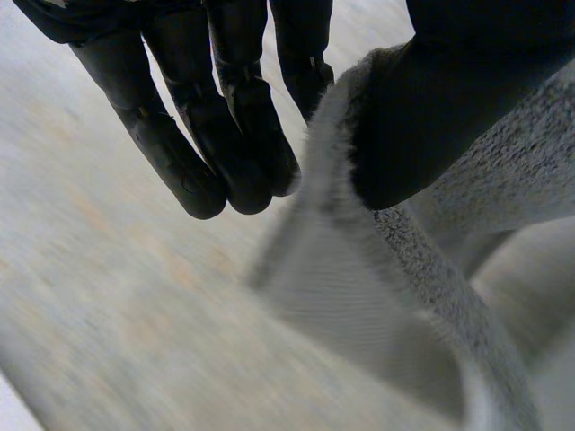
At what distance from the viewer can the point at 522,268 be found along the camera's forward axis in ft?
1.659

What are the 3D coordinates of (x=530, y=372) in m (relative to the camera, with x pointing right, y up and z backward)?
(0.337, -0.215, -0.487)

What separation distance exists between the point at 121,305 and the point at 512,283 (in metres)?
0.561

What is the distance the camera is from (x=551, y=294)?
0.504m

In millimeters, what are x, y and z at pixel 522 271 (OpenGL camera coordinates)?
(338, -77, -505)

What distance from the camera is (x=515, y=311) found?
495mm

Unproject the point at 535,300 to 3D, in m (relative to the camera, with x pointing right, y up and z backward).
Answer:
(0.355, -0.117, -0.500)

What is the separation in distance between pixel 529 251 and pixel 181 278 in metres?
0.505

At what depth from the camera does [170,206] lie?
514 mm

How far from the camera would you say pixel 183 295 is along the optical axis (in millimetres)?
501

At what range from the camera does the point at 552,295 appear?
0.503 metres

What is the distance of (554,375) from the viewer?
0.470m

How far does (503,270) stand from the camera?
1.650ft

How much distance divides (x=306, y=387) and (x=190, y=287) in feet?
0.701

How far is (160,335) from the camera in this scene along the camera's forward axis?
0.496 m
